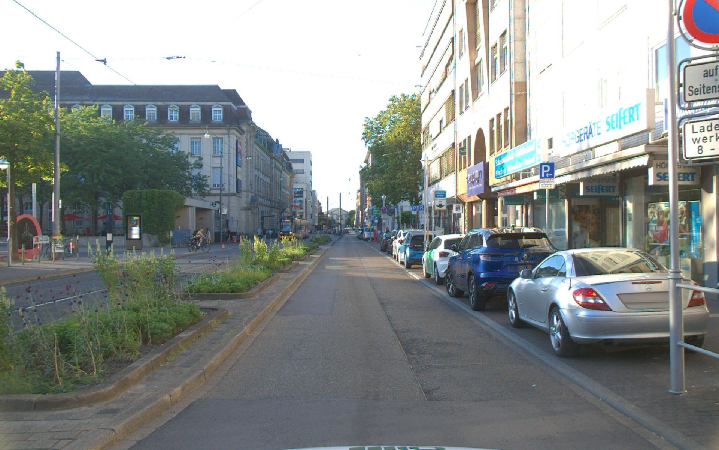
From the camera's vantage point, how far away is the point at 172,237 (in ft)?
184

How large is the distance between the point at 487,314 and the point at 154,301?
248 inches

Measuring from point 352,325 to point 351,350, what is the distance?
211 centimetres

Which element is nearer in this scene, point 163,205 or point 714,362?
point 714,362

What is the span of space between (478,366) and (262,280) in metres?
10.1

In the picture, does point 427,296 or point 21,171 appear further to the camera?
point 21,171

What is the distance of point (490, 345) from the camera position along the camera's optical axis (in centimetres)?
855

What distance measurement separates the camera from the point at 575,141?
1626cm

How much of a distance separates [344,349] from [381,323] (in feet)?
8.37

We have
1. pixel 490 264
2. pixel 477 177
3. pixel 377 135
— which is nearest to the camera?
pixel 490 264

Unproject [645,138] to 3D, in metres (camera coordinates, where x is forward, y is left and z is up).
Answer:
(15.43, -7.15, 2.00)

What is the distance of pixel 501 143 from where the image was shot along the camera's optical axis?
28469mm

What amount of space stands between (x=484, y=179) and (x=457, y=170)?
8410mm

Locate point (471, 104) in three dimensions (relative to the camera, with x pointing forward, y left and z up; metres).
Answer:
(33.69, -5.89, 6.19)

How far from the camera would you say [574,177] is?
54.9 ft

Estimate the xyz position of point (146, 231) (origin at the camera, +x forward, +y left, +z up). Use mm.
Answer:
(55542, 20110, -903)

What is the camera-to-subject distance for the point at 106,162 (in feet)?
191

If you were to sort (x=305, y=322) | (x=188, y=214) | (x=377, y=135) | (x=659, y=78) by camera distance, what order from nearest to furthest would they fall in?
(x=305, y=322), (x=659, y=78), (x=188, y=214), (x=377, y=135)

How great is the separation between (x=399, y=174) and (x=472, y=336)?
59.2 m

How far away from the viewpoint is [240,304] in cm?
1225

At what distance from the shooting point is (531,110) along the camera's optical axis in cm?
2493

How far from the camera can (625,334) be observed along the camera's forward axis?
23.0 feet

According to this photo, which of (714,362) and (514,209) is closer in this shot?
(714,362)
